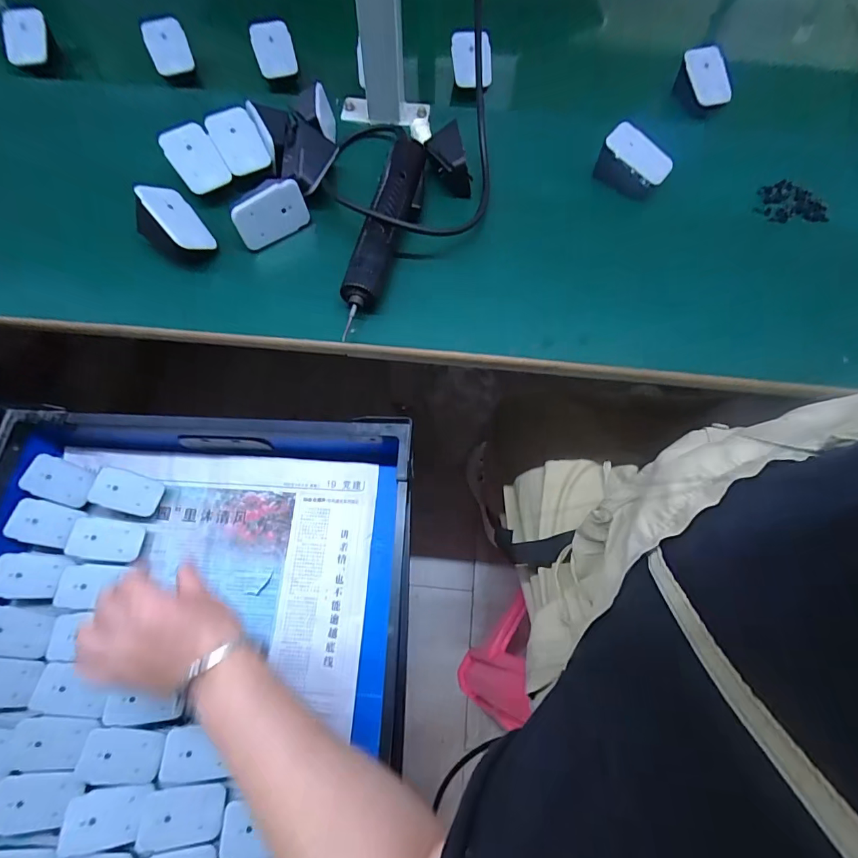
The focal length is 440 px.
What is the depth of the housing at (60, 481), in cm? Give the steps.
Edges: (19, 480), (87, 501)
Actual size across the view ≈ 8.3 cm
Size in the image = √((87 − 19)² + (501 − 480)²) = 71 px
Distance from the camera = focal length × actual size / size in the image = 440 × 8.3 / 71 = 51.4 cm
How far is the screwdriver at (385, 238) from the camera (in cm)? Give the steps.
Edges: (419, 142), (344, 340)
Actual size across the view ≈ 19.8 cm
Size in the image = √((419 − 344)² + (340 − 142)²) = 212 px
Distance from the camera = focal length × actual size / size in the image = 440 × 19.8 / 212 = 41.1 cm
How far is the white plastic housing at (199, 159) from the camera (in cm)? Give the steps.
Edges: (176, 127), (214, 191)
Actual size across the view ≈ 7.6 cm
Size in the image = √((214 − 176)² + (191 − 127)²) = 74 px
Distance from the camera = focal length × actual size / size in the image = 440 × 7.6 / 74 = 45.2 cm
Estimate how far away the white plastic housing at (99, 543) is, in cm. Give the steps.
Edges: (69, 535), (142, 546)
Actual size across the view ≈ 8.4 cm
Size in the image = √((142 − 69)² + (546 − 535)²) = 74 px
Distance from the camera = focal length × actual size / size in the image = 440 × 8.4 / 74 = 49.9 cm
